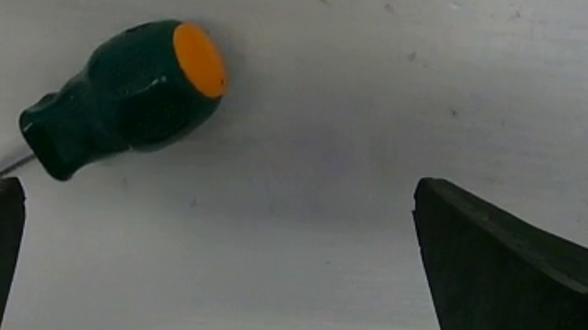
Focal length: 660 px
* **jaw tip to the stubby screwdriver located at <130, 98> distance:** 38 millimeters
